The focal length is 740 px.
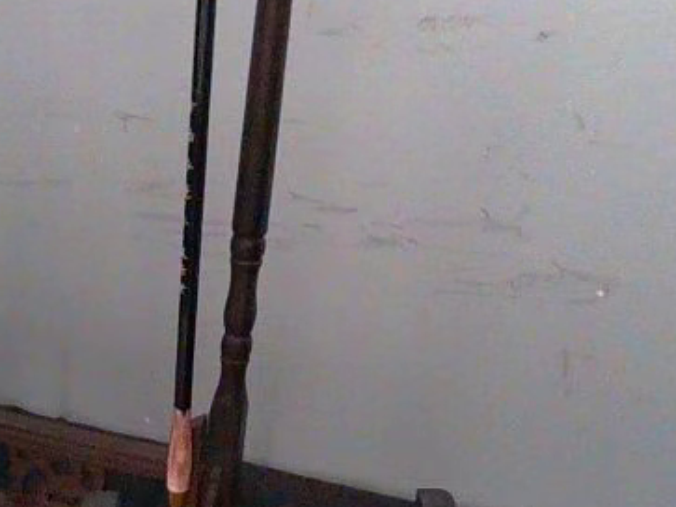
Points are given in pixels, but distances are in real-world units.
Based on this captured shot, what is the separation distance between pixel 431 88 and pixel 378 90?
0.089 ft

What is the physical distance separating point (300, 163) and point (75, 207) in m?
0.150

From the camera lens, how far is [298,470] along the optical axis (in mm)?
484

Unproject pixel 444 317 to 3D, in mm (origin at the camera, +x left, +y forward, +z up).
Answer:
(-60, 438, -38)

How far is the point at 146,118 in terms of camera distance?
0.428 m

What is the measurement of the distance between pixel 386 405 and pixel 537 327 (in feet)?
0.332

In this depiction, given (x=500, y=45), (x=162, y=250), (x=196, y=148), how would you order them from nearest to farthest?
(x=196, y=148) → (x=500, y=45) → (x=162, y=250)

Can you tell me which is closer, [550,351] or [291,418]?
[550,351]

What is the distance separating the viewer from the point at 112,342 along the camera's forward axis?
0.479 m

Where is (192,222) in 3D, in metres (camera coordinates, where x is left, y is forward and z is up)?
(0.052, 0.258, 0.011)

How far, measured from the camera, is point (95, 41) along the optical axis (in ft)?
1.372

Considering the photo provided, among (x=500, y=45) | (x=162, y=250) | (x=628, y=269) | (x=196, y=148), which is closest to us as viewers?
(x=196, y=148)

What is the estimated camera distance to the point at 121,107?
0.428m

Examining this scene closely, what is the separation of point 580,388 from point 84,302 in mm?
311

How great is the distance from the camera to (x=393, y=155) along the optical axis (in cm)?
41.4

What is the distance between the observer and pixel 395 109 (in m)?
0.406

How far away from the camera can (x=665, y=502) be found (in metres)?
0.451

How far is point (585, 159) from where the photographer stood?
40.1 centimetres

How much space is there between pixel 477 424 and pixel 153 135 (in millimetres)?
261

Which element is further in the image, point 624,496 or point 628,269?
point 624,496

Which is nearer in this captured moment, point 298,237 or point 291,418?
point 298,237

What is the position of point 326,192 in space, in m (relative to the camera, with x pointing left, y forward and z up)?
(0.007, 0.426, 0.034)
